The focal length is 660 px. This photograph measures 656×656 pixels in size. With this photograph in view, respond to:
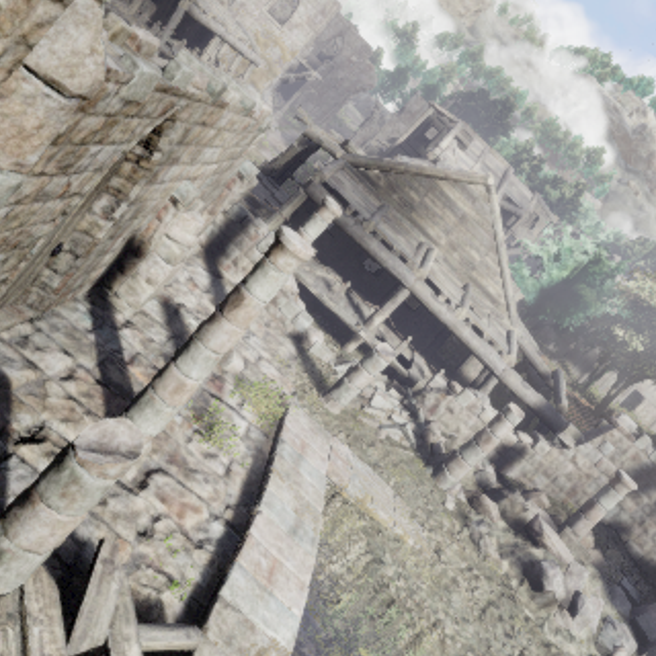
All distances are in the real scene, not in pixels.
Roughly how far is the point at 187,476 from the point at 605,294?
26.3m

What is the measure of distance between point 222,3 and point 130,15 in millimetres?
8549

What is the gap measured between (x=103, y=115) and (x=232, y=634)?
616cm

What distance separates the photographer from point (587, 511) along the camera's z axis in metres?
17.2

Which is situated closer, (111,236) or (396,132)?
(111,236)

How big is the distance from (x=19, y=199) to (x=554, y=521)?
16196mm

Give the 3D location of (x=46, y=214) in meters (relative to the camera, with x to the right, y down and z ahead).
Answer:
(-3.25, -1.36, 7.73)

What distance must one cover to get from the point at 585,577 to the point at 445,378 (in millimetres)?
7468

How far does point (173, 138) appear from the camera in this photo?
9.65 m

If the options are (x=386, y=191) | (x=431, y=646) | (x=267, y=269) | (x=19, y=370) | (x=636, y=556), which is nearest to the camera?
(x=267, y=269)

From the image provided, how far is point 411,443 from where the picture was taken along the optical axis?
18.1 meters

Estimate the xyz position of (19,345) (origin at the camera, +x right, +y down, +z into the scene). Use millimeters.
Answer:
(-4497, 189, 10024)

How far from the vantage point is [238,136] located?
43.8 ft

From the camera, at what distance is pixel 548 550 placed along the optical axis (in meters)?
16.5

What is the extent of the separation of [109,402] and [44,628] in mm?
4370

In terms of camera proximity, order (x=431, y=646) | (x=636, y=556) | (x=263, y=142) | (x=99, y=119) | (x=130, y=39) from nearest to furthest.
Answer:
1. (x=99, y=119)
2. (x=130, y=39)
3. (x=431, y=646)
4. (x=636, y=556)
5. (x=263, y=142)

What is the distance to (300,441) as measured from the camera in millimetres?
13776

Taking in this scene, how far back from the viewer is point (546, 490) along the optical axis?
788 inches

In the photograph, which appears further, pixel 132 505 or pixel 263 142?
pixel 263 142

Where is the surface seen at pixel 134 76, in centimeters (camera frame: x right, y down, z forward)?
(-197, -260, 660)

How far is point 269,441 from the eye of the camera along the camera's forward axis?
44.4 feet

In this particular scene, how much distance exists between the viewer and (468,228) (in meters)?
22.6

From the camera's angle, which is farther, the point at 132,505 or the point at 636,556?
the point at 636,556
